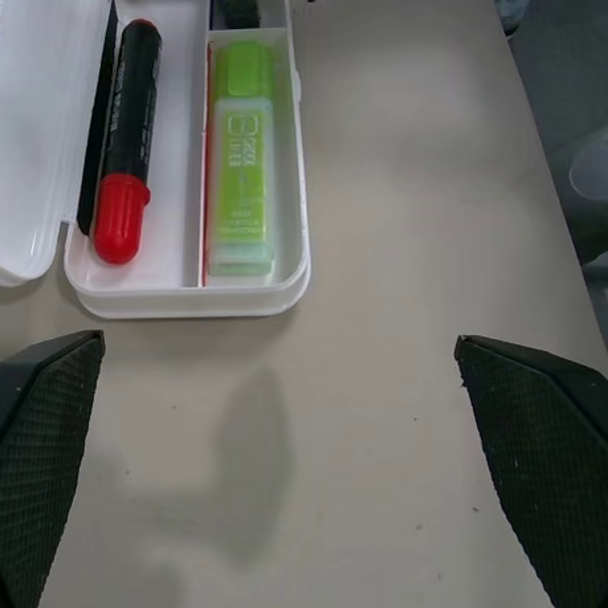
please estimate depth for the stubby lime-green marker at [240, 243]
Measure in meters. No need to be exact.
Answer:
0.19 meters
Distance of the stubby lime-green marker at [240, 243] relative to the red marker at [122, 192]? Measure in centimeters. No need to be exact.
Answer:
5 centimeters
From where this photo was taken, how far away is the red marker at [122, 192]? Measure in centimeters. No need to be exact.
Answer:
20 centimeters
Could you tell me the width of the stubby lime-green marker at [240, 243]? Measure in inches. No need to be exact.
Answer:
1 inch
